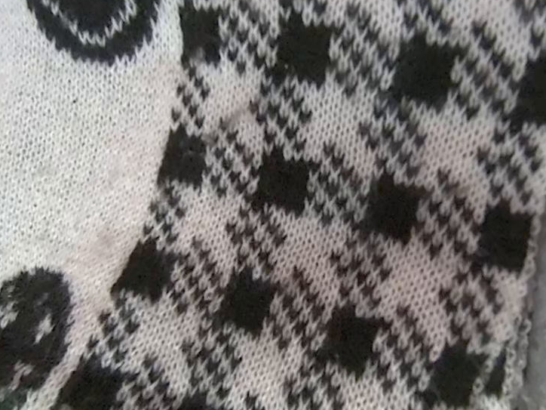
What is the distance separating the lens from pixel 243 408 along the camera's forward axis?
0.167 meters

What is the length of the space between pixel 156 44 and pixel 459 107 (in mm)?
113

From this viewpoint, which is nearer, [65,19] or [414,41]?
[414,41]

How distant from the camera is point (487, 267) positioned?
158mm

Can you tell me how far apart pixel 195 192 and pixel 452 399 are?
0.113 meters

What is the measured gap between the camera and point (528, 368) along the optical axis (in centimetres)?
18.2

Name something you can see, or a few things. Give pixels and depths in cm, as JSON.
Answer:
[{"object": "folded scarf", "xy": [245, 161], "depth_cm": 18.5}]

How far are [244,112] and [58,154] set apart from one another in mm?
84

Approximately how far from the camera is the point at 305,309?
0.564ft

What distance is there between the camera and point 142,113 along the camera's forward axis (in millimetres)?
206

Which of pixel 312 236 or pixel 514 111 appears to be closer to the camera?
pixel 514 111

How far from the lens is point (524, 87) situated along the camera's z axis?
0.154m

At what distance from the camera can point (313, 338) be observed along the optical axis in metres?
0.168

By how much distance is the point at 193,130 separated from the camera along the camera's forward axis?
0.639 feet

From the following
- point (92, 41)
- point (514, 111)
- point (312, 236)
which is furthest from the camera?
point (92, 41)

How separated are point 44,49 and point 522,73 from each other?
0.181 m

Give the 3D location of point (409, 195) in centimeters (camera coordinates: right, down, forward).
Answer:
(4.7, -0.2, 16.8)

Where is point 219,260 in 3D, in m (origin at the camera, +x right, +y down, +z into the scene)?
(-0.018, 0.019, 0.185)
